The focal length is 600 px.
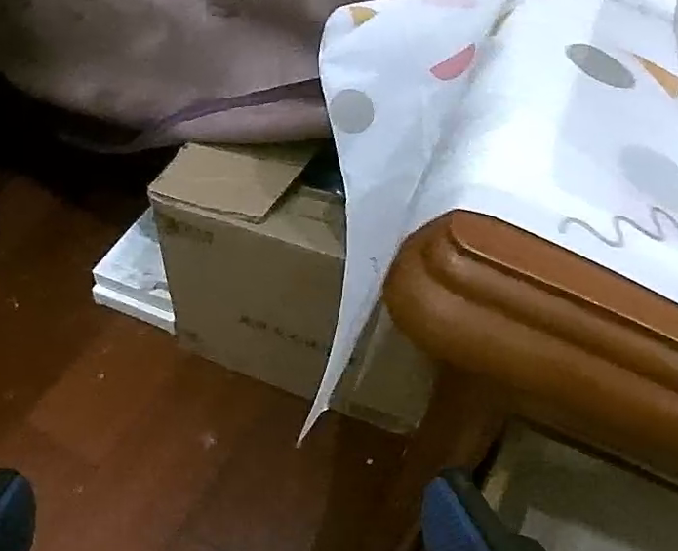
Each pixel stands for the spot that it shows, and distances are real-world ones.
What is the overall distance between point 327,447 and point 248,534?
0.425ft

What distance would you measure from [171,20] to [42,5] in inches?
6.75

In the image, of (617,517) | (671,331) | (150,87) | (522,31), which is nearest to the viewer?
(671,331)

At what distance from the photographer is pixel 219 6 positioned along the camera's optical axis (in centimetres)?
55.0

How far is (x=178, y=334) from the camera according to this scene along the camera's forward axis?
68.4 cm

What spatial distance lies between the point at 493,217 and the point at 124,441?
0.564 meters

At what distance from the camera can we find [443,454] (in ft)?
0.819

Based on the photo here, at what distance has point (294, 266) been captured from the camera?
0.516m

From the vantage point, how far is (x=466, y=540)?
0.093 metres

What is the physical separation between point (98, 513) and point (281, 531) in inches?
7.50

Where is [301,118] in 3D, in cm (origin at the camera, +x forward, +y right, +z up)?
(56.8, -3.3, 15.1)

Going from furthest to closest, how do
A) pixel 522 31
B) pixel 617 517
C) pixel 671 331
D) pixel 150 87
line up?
pixel 150 87, pixel 617 517, pixel 522 31, pixel 671 331

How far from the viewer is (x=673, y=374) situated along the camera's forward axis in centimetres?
13.3

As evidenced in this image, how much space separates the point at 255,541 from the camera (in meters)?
0.550

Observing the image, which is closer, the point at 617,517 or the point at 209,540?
the point at 617,517

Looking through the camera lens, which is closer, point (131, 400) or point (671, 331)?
point (671, 331)

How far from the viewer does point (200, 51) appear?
58.5 centimetres

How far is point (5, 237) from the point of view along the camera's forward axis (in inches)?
31.73

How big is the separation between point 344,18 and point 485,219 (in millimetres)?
333

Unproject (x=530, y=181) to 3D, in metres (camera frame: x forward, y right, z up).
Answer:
(0.162, 0.054, 0.026)

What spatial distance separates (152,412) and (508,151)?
0.565 m

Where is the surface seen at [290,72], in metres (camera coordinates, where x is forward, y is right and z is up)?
(0.571, -0.043, 0.200)

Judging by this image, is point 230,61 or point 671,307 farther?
point 230,61
